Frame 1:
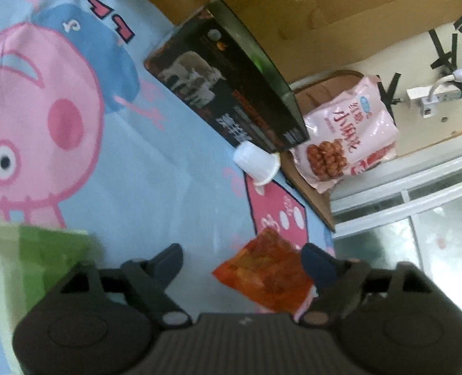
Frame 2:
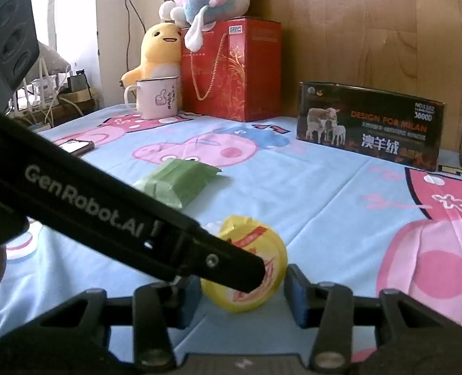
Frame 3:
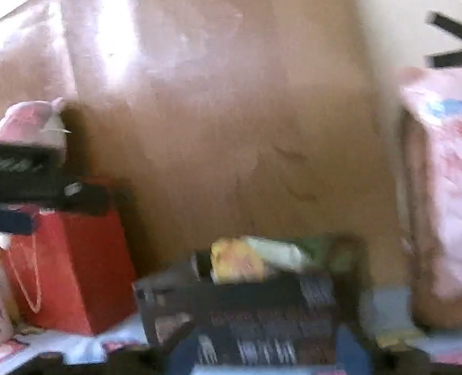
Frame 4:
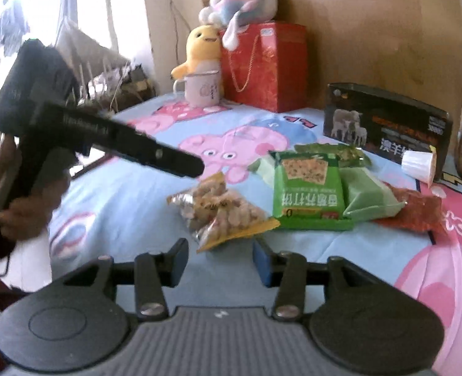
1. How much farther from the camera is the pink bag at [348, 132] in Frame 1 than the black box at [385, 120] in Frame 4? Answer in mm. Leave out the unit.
158
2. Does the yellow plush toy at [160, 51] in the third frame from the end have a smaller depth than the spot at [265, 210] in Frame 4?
no
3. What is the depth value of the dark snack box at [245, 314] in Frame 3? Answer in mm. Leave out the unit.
312
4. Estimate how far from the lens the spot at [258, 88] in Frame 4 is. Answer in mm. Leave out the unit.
474
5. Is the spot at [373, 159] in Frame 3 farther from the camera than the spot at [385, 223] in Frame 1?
no
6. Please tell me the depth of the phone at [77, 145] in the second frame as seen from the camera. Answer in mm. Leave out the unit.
417
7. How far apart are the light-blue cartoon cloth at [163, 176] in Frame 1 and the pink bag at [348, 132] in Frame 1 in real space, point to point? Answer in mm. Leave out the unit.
366
